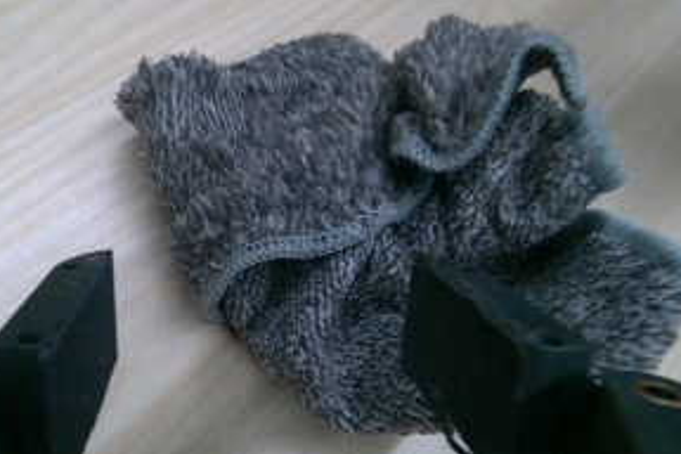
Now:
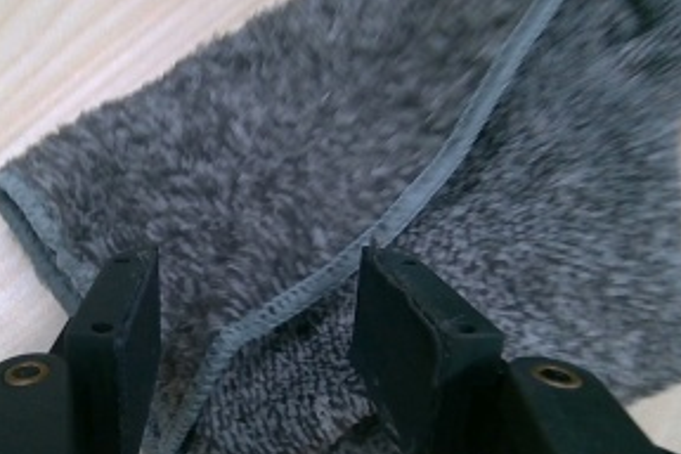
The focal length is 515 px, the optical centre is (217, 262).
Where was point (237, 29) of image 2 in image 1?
[246, 59]
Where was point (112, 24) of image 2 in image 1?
[135, 41]
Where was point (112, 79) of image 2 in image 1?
hidden
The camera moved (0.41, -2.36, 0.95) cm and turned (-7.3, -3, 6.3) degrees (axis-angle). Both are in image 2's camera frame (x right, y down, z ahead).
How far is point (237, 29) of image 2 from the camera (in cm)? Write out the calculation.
Same point in image 1: (246, 59)
Lens distortion: small
Without the rotation = (246, 59) rotated by (7.3, 3, -6.3) degrees = (248, -26)
Parallax in y = -26 - 29 = -55 px
Pixels from centre = -26 - 262 = -288 px
Depth = (focal length × move down - pixels from centre × move ahead) / parallax = (515 × (-2.36) - (-288) × 0.95) / (-55) = (-1215.4 - (-273.6)) / (-55) = -941.8 / (-55) = 17.1 cm
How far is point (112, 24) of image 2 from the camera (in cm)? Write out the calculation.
Same point in image 1: (135, 41)
Lens distortion: small
Without the rotation = (135, 41) rotated by (7.3, 3, -6.3) degrees = (129, -29)
Parallax in y = -29 - 24 = -53 px
Pixels from centre = -29 - 262 = -291 px
Depth = (focal length × move down - pixels from centre × move ahead) / parallax = (515 × (-2.36) - (-291) × 0.95) / (-53) = (-1215.4 - (-276.45)) / (-53) = -938.95 / (-53) = 17.7 cm
